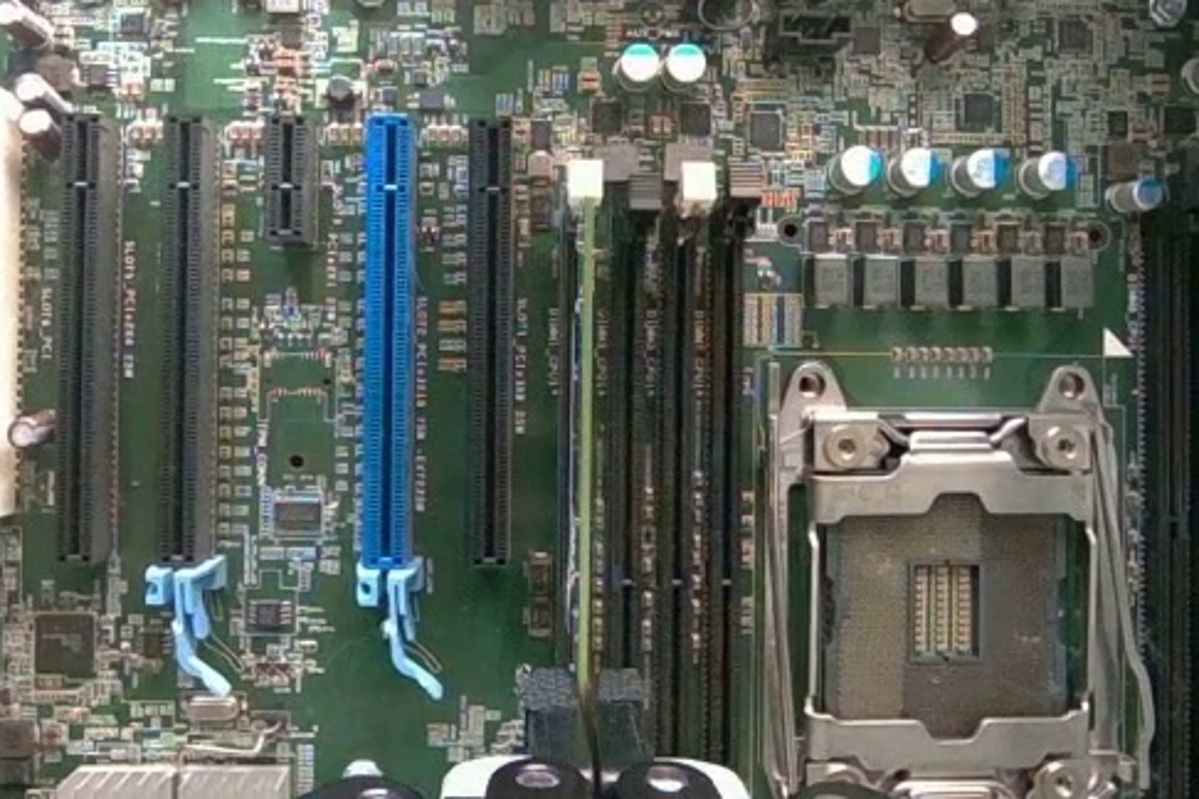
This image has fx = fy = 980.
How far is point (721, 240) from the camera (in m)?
0.20
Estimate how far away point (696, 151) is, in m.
0.21
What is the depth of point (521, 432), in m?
0.20
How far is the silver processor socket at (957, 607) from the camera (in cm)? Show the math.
True span ≈ 7.9 cm
Opposite edges: (765, 604), (1130, 611)
Apparent span = √((1130 − 765)² + (611 − 604)²) = 365 px
Distance = focal length × true span / apparent span = 980 × 7.9 / 365 = 21.2 cm
